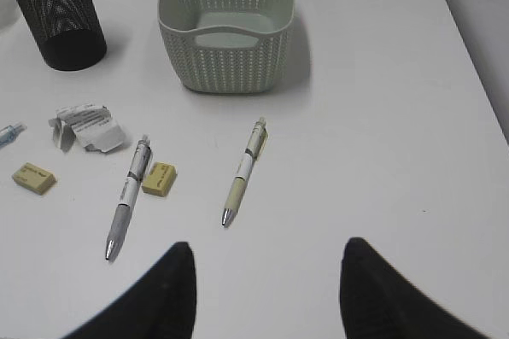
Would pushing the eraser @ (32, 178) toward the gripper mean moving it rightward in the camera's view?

Yes

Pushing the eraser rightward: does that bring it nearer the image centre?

Yes

